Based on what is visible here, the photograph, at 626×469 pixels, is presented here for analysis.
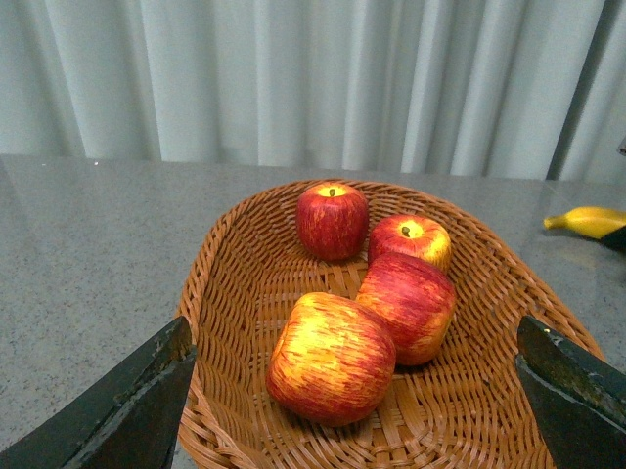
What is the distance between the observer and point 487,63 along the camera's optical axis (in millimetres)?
561

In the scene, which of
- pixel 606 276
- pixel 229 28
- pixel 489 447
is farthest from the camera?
pixel 229 28

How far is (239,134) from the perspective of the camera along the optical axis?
26.45 inches

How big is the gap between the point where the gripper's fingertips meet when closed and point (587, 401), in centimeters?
5.3

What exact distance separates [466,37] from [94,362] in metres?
0.623

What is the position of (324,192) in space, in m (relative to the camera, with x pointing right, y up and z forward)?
(0.010, 0.044, 0.358)

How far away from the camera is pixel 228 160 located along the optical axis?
704mm

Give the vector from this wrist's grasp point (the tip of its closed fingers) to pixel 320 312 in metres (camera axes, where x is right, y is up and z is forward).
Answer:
(-0.005, -0.016, 0.103)

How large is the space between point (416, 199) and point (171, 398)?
345mm

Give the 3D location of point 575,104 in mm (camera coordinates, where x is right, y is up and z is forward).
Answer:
(408, 212, 600)

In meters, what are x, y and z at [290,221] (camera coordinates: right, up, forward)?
(-0.022, 0.020, 0.398)

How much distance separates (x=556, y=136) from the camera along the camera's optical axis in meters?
0.611

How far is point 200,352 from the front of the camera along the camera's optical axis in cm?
21.6

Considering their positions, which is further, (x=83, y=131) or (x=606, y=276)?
(x=83, y=131)

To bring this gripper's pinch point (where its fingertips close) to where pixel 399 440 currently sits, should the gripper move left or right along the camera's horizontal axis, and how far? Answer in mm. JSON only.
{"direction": "right", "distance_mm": 40}

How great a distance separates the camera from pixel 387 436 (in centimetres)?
22.2

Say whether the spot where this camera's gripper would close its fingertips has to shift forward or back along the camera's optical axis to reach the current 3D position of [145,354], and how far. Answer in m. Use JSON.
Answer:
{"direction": "back", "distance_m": 0.021}

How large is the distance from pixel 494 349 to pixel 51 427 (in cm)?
26.9

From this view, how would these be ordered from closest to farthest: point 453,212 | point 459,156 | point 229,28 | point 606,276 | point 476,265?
point 476,265 < point 453,212 < point 606,276 < point 229,28 < point 459,156

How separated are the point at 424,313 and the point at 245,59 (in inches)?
20.31

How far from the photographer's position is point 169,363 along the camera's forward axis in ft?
0.273

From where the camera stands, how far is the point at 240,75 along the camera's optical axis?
0.616 meters

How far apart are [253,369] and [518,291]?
0.628 ft

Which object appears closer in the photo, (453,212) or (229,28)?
(453,212)

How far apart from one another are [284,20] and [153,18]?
0.184 metres

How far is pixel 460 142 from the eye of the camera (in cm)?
63.2

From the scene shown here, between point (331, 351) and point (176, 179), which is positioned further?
point (176, 179)
